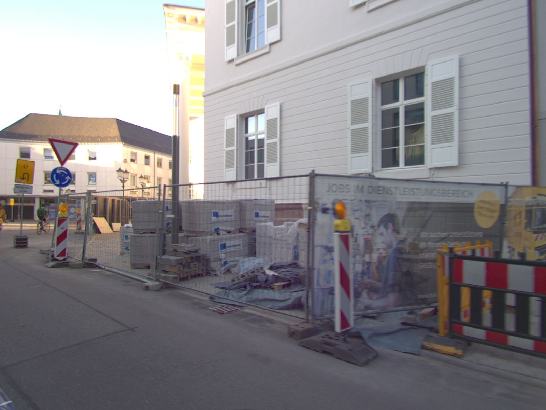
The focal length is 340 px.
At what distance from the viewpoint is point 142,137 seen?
2393 inches

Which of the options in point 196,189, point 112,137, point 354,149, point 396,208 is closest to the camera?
point 396,208

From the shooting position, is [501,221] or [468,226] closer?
[468,226]

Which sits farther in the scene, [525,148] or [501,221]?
[525,148]

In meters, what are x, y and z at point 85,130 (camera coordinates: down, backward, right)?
(-12.17, -54.66, -31.26)

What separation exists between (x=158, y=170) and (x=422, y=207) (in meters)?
58.9

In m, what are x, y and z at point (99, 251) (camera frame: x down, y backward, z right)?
(1.63, -11.77, -6.22)

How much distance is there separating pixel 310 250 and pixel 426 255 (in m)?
2.72

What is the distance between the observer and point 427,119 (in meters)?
9.32

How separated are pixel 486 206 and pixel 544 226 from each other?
6.74 feet

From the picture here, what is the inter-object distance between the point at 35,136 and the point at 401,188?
6101 cm

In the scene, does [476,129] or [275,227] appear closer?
[275,227]

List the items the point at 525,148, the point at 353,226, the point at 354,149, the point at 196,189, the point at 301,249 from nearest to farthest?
1. the point at 353,226
2. the point at 301,249
3. the point at 525,148
4. the point at 354,149
5. the point at 196,189

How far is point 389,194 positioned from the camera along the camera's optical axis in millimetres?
4688

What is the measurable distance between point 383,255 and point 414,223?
644 millimetres

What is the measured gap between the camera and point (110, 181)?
51035mm

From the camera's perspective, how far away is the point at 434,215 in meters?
5.04

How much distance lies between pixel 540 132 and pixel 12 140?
6069cm

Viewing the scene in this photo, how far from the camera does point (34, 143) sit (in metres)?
49.1

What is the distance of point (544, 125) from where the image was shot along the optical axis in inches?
325

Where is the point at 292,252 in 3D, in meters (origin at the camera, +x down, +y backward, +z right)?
(1.02, -7.60, 0.41)

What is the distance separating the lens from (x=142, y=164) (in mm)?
55256

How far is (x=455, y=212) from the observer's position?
5177 millimetres
